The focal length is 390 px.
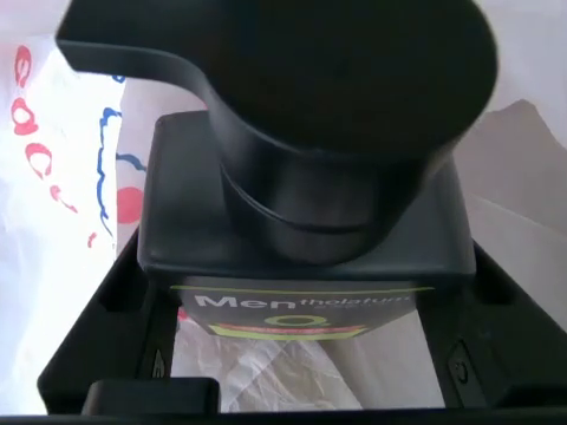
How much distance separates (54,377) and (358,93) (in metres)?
0.068

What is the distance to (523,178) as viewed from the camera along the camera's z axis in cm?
17.5

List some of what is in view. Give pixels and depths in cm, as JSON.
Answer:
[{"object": "black square-bodied round-capped bottle", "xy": [305, 224], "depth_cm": 5.7}]

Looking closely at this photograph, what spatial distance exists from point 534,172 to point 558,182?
0.010 m

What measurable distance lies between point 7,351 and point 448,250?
0.658 feet

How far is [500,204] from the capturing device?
175 mm

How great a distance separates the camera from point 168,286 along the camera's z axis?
0.261 ft

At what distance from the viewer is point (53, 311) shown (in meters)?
0.180

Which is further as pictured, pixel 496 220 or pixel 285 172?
pixel 496 220

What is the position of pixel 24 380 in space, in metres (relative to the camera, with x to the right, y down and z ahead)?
(-0.122, 0.080, 0.173)

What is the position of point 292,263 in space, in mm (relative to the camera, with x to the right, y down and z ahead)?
(2, 10, 73)

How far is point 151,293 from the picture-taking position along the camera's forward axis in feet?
0.271

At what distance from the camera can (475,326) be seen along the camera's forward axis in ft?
0.258

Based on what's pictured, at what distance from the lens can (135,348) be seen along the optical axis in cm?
7.2

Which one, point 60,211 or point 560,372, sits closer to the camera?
point 560,372

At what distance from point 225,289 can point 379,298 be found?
34 millimetres

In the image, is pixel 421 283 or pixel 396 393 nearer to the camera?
pixel 421 283

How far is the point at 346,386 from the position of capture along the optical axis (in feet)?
0.590
